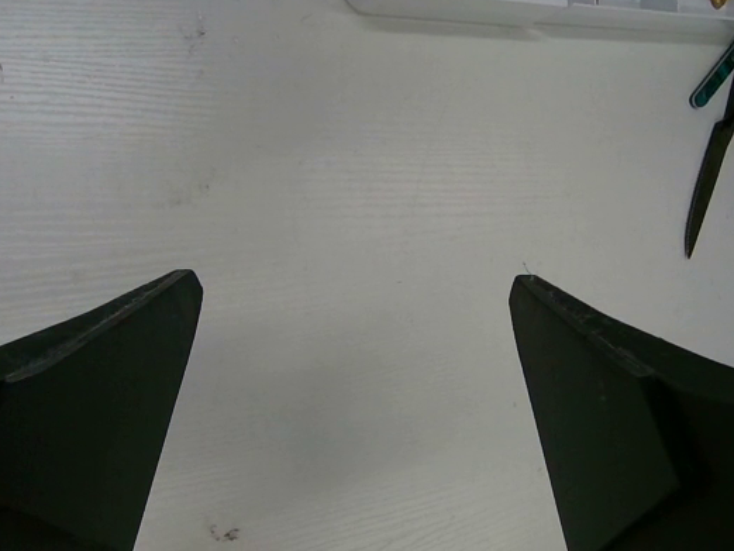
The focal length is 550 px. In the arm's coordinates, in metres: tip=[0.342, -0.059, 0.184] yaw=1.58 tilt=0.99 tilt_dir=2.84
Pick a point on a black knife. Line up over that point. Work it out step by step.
Black knife: at (724, 128)
Going straight down, the gripper lands at: (237, 261)
Error right in the picture ≈ 0.393 m
Error up in the picture ≈ 0.105 m
Picture right, in the arm's axes = (cos(yaw), sin(yaw)) = (cos(1.58), sin(1.58)) = (-0.009, 1.000)
Picture up, in the arm's axes = (-sin(yaw), cos(yaw)) = (-1.000, -0.009)
Move = error right × picture right + error up × picture up = 0.393 × (-0.009, 1.000) + 0.105 × (-1.000, -0.009) = (-0.109, 0.392) m
Goal = tip + move = (0.342, -0.059) + (-0.109, 0.392) = (0.233, 0.333) m
Length of the move = √((-0.109)² + 0.392²) = 0.407 m
Lined up to begin with (within 0.02 m)? 0.407 ≥ 0.02, so no
